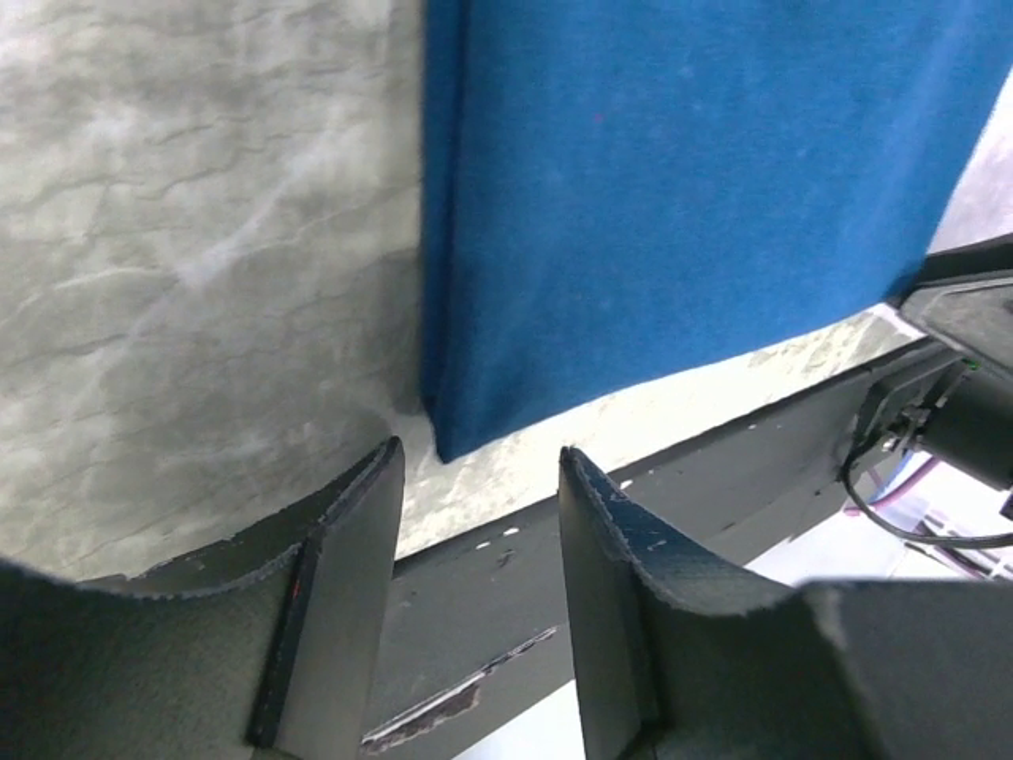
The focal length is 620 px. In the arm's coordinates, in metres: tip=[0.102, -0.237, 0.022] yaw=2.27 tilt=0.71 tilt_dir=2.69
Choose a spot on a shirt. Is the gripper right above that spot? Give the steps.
Shirt: at (681, 190)
Spot straight below the gripper: (463, 442)
Gap right in the image ≈ 0.061 m
Gap up in the image ≈ 0.053 m
Image right, in the arm's axes = (cos(yaw), sin(yaw)) = (cos(2.27), sin(2.27)) = (-0.644, 0.765)
Image up, in the arm's axes = (-sin(yaw), cos(yaw)) = (-0.765, -0.644)
Move = gap right × image right + gap up × image up = 0.061 × (-0.644, 0.765) + 0.053 × (-0.765, -0.644) = (-0.080, 0.013) m
Target = tip + move = (0.102, -0.237) + (-0.080, 0.013) = (0.022, -0.224) m
Length of the move = √((-0.080)² + 0.013²) = 0.081 m
Lined up (within 0.02 m)? 0.081 ≥ 0.02, so no
